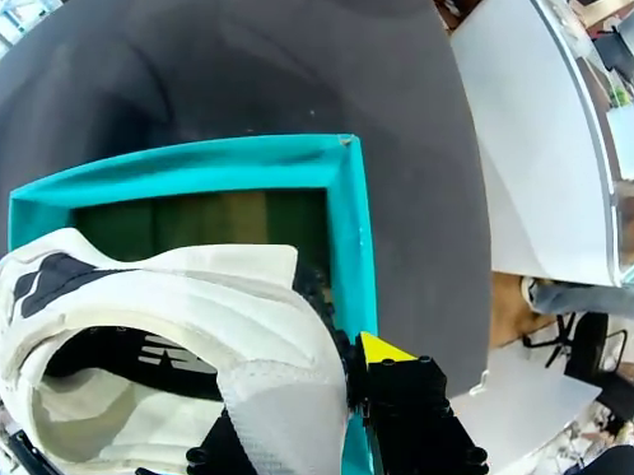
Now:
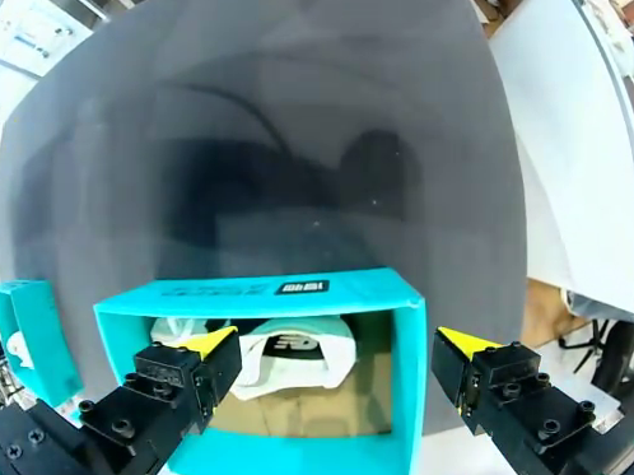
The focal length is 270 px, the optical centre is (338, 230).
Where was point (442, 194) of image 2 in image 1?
[384, 111]
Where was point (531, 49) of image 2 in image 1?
[486, 42]
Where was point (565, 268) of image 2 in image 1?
[527, 251]
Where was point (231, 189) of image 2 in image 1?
[170, 101]
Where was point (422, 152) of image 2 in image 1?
[363, 73]
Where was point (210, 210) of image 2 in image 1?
[146, 122]
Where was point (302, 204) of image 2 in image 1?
[237, 111]
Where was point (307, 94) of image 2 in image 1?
[257, 26]
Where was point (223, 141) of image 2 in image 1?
[173, 62]
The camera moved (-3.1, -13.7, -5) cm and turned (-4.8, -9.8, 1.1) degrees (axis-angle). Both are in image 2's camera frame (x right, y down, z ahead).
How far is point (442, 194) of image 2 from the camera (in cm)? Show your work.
Match in image 1: (384, 111)
Lens distortion: too large to triangulate
Depth ≈ 35.2 cm
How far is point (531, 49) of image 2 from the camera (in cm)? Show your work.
Match in image 1: (486, 42)
Lens distortion: too large to triangulate
Depth ≈ 63.0 cm
